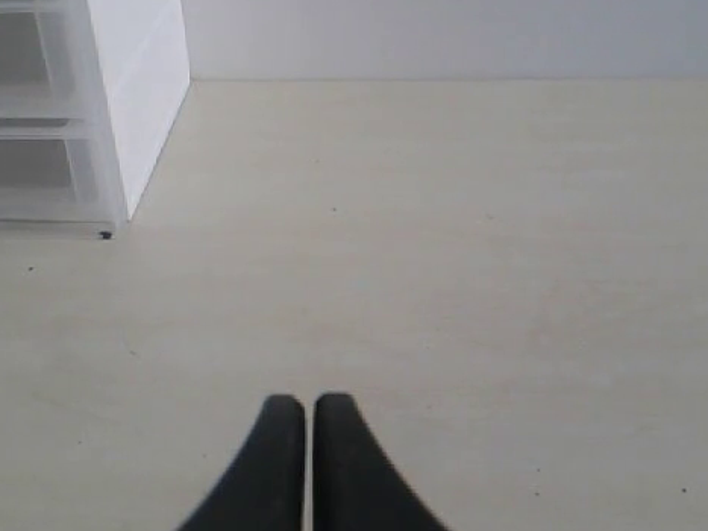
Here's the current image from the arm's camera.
Tell me how far into the scene pixel column 260, row 334 sits, measured from the camera. [meters]
Answer: 0.398 m
Straight-line distance, pixel column 260, row 334 to pixel column 200, row 116, in meters?
Answer: 0.280 m
What's the camera's distance to pixel column 200, row 116, in meters?
Answer: 0.614 m
Let me check the distance from pixel column 331, row 214 to pixel column 329, row 320. [meters]
Answer: 0.107 m
I need the actual distance from pixel column 6, row 310 to pixel column 619, row 443, not the on-screen one. [meters]
Answer: 0.324 m
Hey, which is nearer the camera, pixel column 643, row 25 or pixel column 619, row 443?
Answer: pixel column 619, row 443
